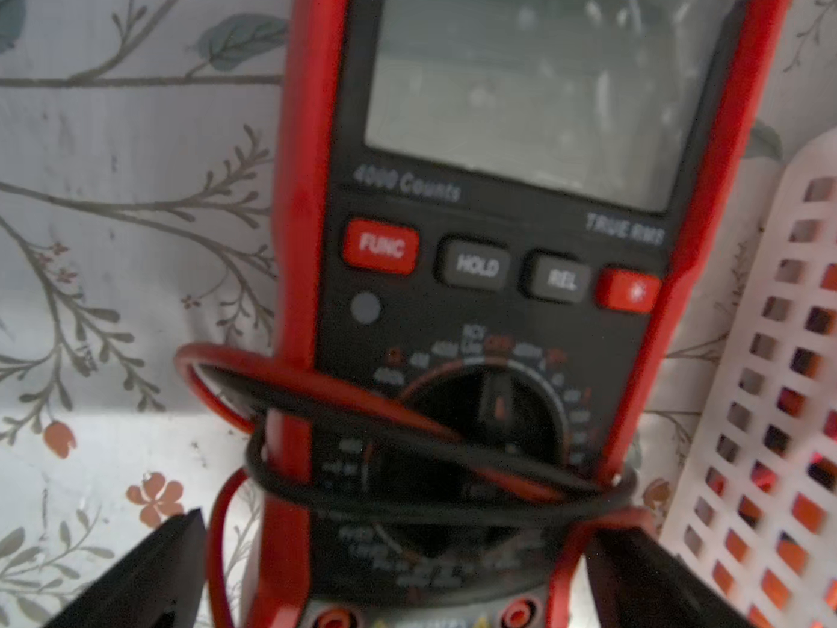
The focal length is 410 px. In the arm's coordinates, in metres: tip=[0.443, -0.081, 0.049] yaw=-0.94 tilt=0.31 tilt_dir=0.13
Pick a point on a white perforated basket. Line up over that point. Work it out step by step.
White perforated basket: pixel (817, 518)
Spot straight below the gripper: (389, 532)
Error right in the image ≈ 0.100 m
Error up in the image ≈ 0.003 m
Image right, in the arm's axes = (cos(yaw), sin(yaw)) = (cos(-0.94), sin(-0.94)) = (0.590, -0.808)
Image up, in the arm's axes = (-sin(yaw), cos(yaw)) = (0.808, 0.590)
Move = error right × image right + error up × image up = 0.100 × (0.590, -0.808) + 0.003 × (0.808, 0.590) = (0.061, -0.079) m
Target = tip + move = (0.443, -0.081) + (0.061, -0.079) = (0.504, -0.160) m
Length of the move = √(0.061² + (-0.079)²) = 0.100 m
Lined up already (within 0.02 m)? 0.100 ≥ 0.02, so no
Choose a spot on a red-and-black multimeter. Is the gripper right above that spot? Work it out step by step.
Red-and-black multimeter: pixel (520, 102)
Spot straight below the gripper: (389, 532)
Error right in the image ≈ 0.020 m
Error up in the image ≈ 0.085 m
Image right, in the arm's axes = (cos(yaw), sin(yaw)) = (cos(-0.94), sin(-0.94)) = (0.590, -0.808)
Image up, in the arm's axes = (-sin(yaw), cos(yaw)) = (0.808, 0.590)
Move = error right × image right + error up × image up = 0.020 × (0.590, -0.808) + 0.085 × (0.808, 0.590) = (0.080, 0.034) m
Target = tip + move = (0.443, -0.081) + (0.080, 0.034) = (0.523, -0.047) m
Length of the move = √(0.080² + 0.034²) = 0.087 m
Lined up (within 0.02 m)? 0.087 ≥ 0.02, so no
